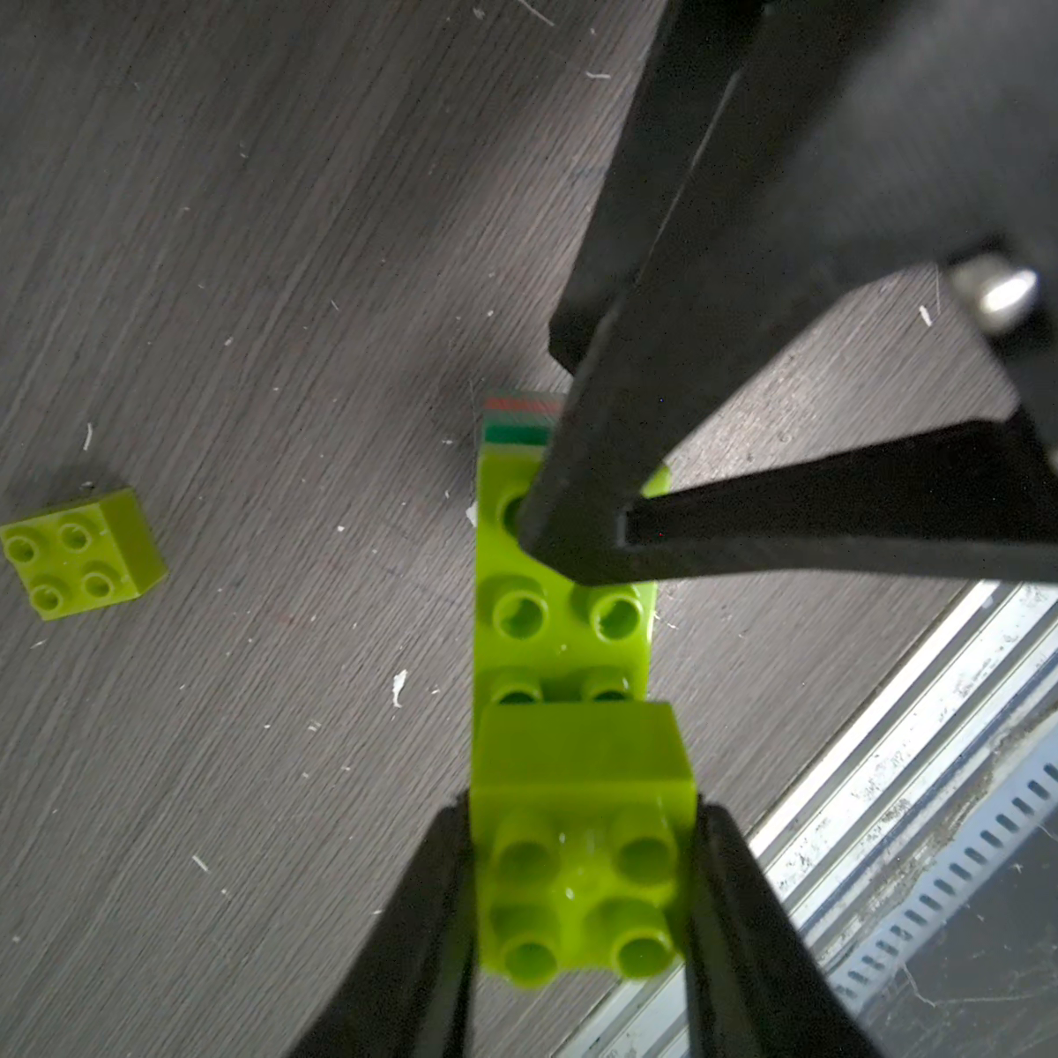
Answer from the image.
Please work out how wide the square lime-green plastic brick at pixel (582, 799) is.
[1] 0.029 metres
[2] 0.060 metres
[3] 0.259 metres
[4] 0.125 metres
[1] 0.029 metres
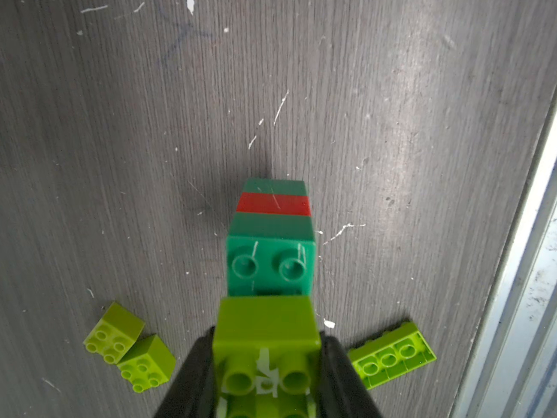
Please work out how wide the green block at pixel (112, 338) is.
[1] 0.013 metres
[2] 0.020 metres
[3] 0.031 metres
[3] 0.031 metres
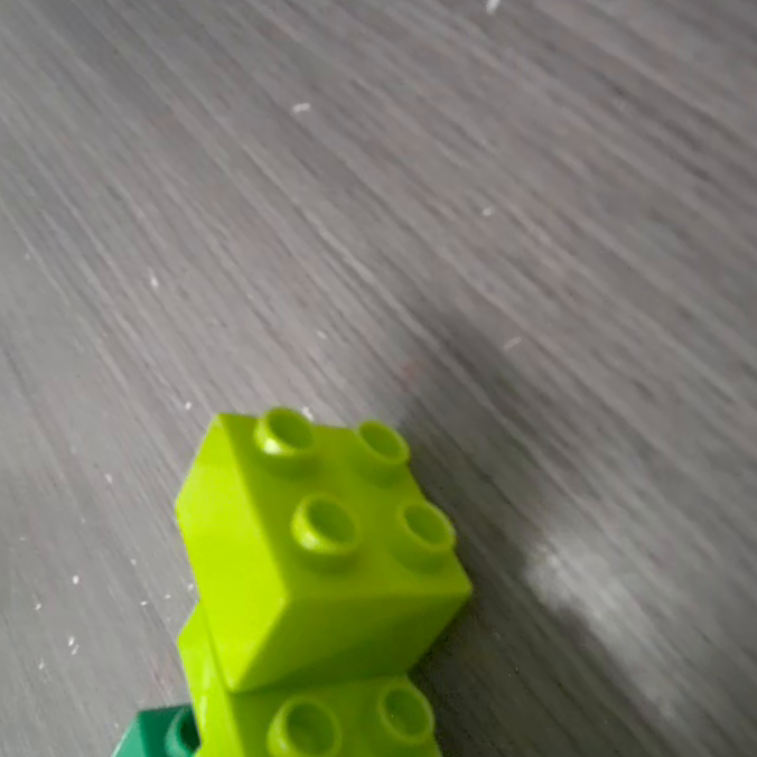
Please work out how wide the clamped lime brick at pixel (330, 578) is.
[1] 0.035 metres
[2] 0.080 metres
[3] 0.121 metres
[4] 0.053 metres
[1] 0.035 metres
